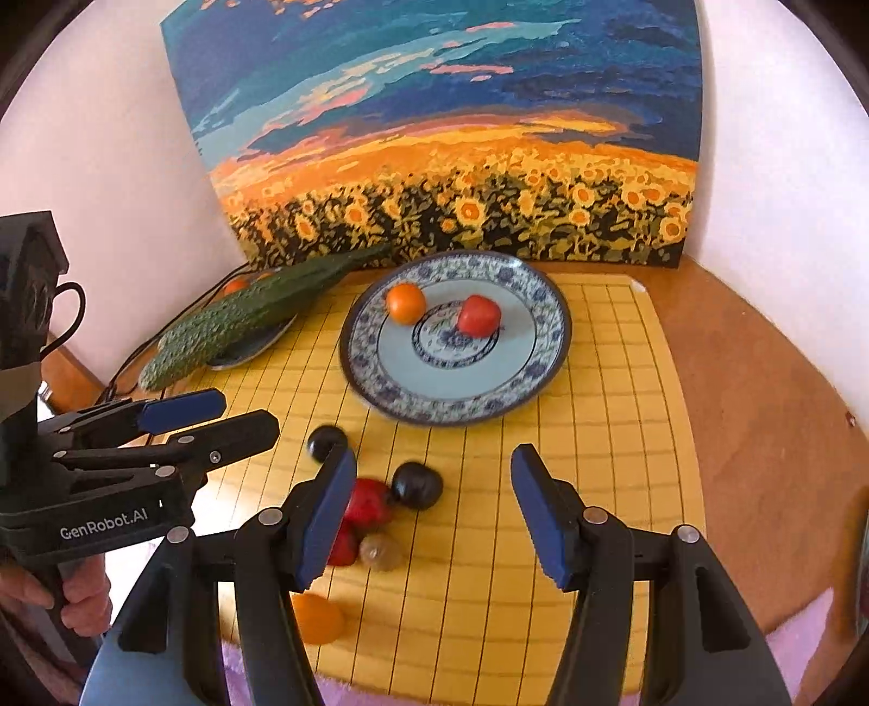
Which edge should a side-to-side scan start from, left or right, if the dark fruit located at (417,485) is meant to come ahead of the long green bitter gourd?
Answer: right
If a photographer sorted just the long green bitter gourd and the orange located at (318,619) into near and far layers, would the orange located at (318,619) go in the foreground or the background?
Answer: the foreground
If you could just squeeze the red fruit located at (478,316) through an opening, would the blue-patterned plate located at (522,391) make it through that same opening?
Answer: no
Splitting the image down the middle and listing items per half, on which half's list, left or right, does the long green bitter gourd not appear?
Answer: right
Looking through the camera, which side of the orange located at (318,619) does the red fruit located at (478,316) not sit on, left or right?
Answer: left
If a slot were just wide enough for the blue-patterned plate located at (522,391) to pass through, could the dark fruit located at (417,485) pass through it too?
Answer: yes
